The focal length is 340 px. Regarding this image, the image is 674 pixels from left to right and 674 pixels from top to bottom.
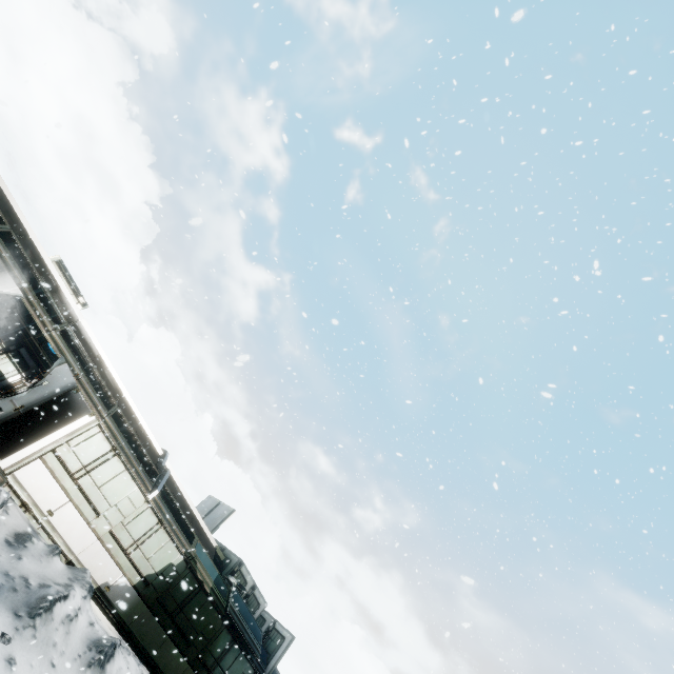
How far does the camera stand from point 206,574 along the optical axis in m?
15.4

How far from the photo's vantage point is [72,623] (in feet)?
27.6

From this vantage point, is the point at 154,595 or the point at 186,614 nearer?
the point at 154,595

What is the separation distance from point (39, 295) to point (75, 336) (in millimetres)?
4654

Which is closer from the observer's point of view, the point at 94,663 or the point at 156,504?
the point at 94,663

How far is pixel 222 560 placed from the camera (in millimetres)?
18531

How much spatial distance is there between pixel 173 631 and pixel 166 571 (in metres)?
2.50

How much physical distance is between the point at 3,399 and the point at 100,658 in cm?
761

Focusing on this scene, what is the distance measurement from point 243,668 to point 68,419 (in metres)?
14.2

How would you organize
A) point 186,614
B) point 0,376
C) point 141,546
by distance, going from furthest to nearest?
point 0,376 > point 186,614 > point 141,546

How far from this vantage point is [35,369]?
17.2 metres

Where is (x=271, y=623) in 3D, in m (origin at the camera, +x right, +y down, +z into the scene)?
(-3.80, 16.55, 19.44)

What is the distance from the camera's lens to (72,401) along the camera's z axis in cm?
1173

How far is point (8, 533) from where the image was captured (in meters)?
9.02

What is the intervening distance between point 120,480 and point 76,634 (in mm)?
4883

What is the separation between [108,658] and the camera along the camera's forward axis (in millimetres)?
8789

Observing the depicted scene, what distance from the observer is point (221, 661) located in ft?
49.4

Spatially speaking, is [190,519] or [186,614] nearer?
[186,614]

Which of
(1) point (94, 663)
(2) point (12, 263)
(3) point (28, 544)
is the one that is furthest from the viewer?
(2) point (12, 263)

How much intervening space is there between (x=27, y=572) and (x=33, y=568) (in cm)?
32

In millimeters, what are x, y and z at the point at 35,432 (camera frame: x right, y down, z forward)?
(-9855, 3113, 11008)

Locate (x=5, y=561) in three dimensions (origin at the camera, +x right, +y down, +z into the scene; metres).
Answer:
(-7.92, 5.38, 8.06)

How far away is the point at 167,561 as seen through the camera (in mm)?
13625
